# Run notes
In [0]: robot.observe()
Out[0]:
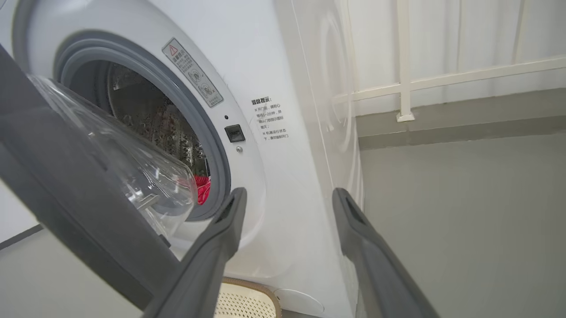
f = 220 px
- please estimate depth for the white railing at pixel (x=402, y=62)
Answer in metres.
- 0.948 m.
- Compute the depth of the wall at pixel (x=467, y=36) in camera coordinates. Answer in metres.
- 0.865 m.
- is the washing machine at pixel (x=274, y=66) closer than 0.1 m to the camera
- No.
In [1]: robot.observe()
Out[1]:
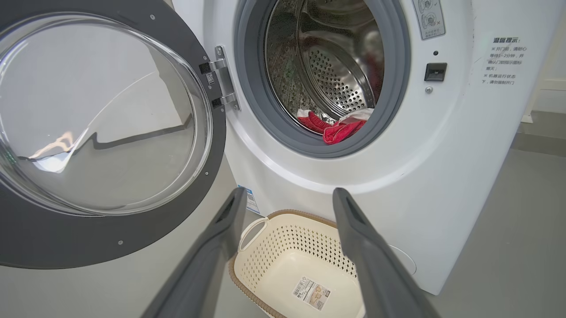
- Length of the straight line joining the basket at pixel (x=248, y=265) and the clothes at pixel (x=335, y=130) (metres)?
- 0.390 m.
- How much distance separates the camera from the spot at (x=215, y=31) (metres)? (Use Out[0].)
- 0.199 m.
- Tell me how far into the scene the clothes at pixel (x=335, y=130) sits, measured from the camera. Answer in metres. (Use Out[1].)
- 0.477 m.
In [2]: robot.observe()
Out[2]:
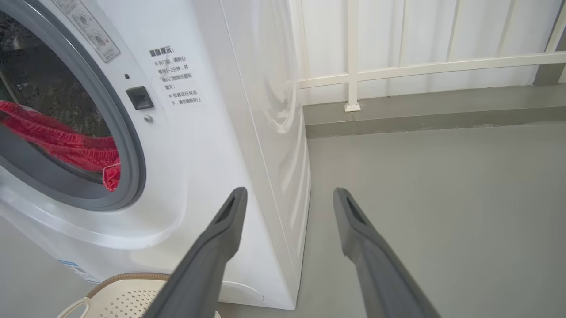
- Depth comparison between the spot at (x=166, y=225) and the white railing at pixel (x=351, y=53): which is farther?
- The white railing at pixel (x=351, y=53).
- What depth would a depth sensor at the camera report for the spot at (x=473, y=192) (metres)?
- 0.654 m.
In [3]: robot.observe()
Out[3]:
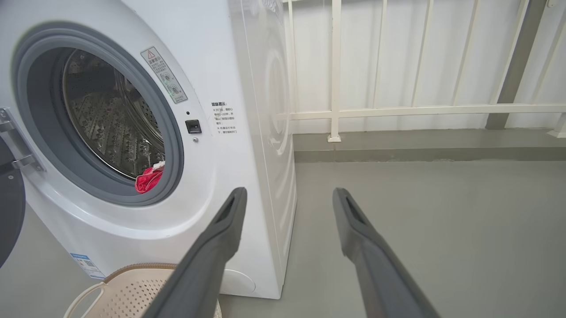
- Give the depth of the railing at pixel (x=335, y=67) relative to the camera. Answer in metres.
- 1.093 m.
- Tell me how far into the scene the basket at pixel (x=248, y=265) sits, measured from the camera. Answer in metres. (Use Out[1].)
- 0.547 m.
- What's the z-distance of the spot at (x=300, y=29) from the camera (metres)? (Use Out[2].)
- 0.998 m.
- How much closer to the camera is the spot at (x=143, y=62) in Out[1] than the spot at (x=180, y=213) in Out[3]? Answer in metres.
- 0.095 m.
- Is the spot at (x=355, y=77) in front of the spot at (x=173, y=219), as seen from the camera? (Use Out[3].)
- No.
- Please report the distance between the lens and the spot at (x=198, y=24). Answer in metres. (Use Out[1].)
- 0.453 m.
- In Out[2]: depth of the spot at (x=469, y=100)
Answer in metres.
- 0.982 m.
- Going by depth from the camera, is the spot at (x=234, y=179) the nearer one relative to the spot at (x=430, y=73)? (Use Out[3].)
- Yes.
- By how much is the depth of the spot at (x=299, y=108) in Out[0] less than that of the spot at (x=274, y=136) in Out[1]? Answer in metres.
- 0.306 m.
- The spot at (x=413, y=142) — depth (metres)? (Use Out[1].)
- 0.338 m.
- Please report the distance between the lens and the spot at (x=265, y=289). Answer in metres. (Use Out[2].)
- 0.410 m.
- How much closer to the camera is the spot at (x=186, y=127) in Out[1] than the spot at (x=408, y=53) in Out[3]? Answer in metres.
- 0.613 m.
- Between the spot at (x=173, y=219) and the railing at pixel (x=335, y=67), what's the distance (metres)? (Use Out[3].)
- 1.034 m.
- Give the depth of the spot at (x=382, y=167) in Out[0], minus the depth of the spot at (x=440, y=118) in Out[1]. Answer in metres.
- 0.644 m.
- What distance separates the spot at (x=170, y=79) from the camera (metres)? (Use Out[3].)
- 0.323 m.
